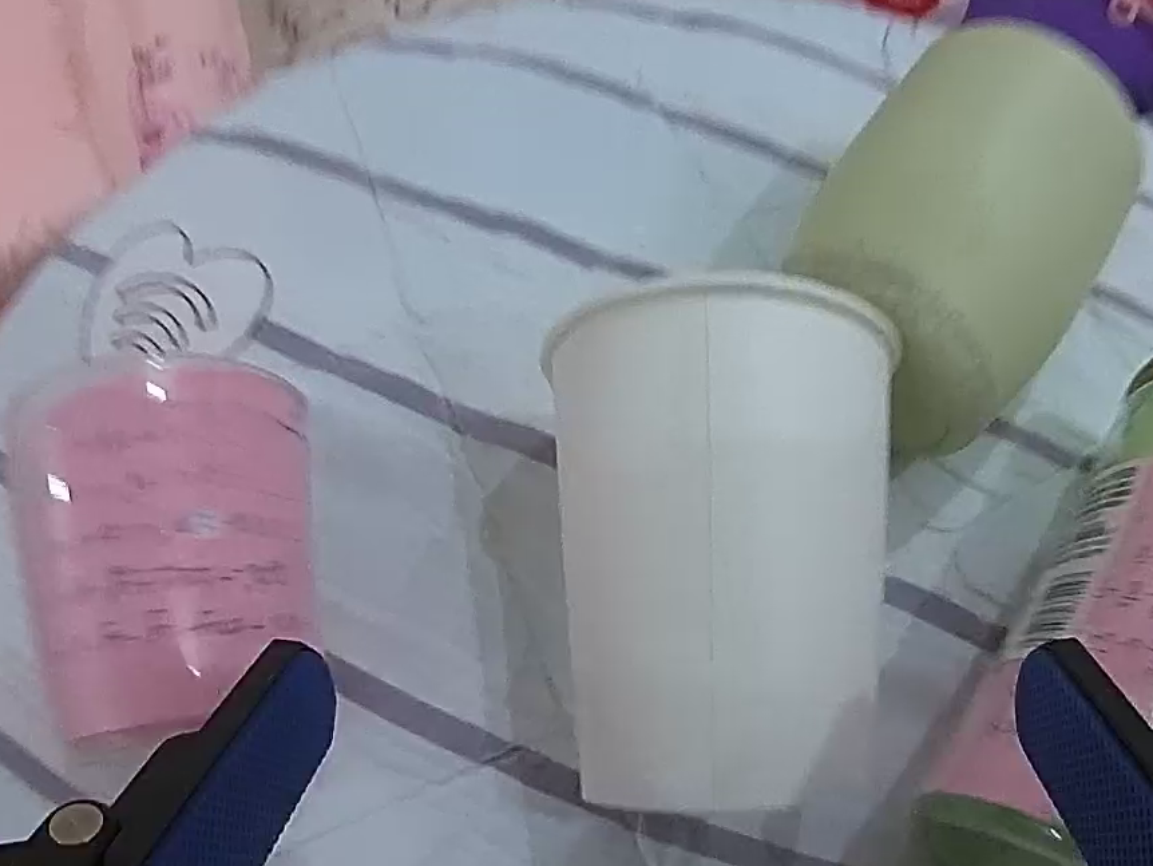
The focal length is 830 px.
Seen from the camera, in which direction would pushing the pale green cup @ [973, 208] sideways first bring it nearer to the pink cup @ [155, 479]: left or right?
left
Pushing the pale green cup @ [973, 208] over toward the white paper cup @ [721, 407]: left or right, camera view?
left
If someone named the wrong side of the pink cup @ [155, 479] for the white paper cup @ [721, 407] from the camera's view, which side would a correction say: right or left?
right
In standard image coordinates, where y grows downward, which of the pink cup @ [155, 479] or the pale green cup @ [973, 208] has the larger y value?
the pink cup
